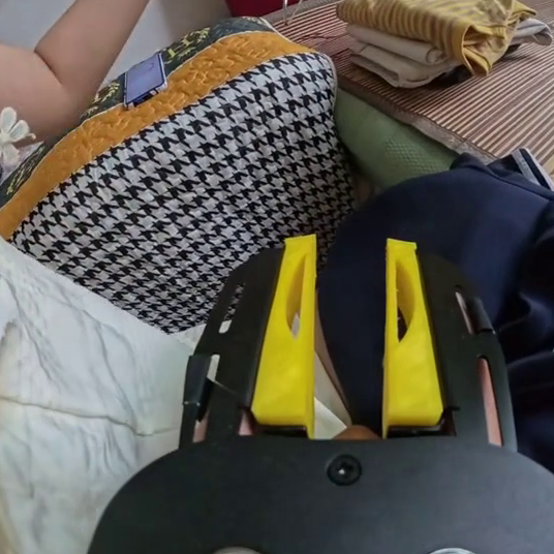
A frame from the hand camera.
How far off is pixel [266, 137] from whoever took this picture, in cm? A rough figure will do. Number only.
47
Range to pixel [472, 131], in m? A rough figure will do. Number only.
0.34
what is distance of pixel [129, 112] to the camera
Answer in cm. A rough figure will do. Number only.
47
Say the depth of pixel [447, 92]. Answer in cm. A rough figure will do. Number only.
40
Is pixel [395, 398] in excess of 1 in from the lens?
yes
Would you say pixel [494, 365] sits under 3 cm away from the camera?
no
